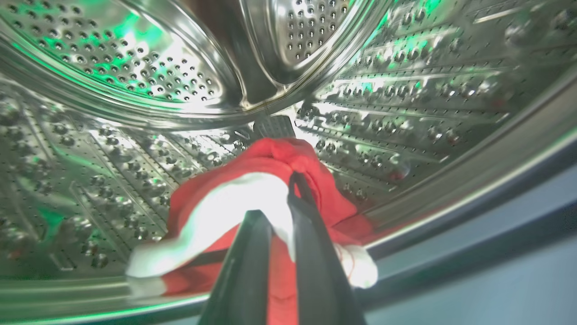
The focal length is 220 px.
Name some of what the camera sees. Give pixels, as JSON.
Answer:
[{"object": "steel drum", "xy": [135, 67]}]

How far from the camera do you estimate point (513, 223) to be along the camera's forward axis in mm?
105

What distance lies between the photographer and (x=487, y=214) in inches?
4.34

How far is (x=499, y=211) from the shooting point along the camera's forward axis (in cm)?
10.8
